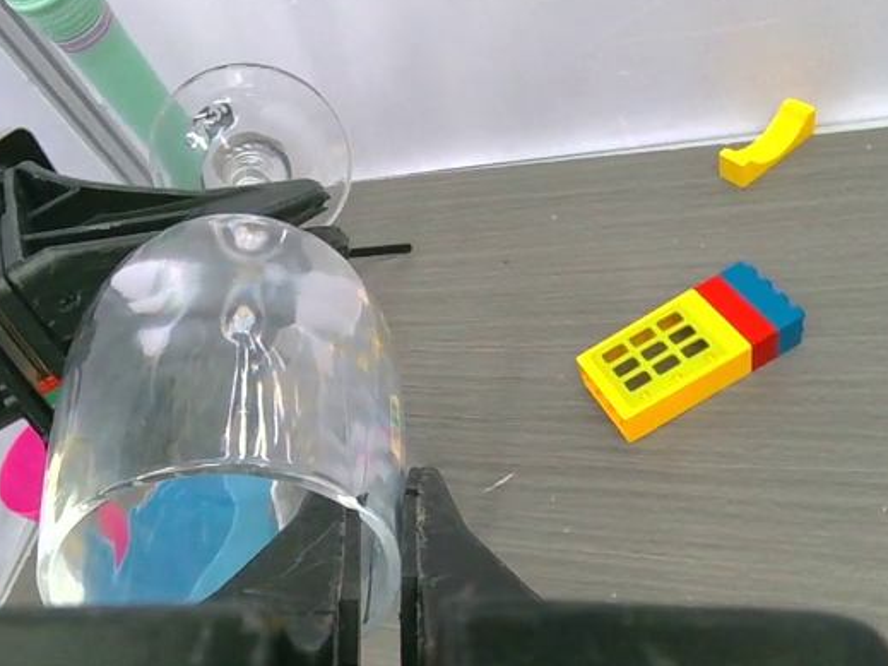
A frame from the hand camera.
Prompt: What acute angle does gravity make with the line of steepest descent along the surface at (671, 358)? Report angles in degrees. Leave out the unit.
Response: 88

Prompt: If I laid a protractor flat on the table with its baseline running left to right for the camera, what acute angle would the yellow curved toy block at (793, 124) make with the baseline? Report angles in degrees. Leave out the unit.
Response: 33

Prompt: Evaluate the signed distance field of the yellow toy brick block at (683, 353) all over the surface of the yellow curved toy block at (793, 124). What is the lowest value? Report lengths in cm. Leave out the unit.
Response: 13.3

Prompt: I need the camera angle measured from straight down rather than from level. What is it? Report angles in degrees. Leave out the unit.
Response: 42

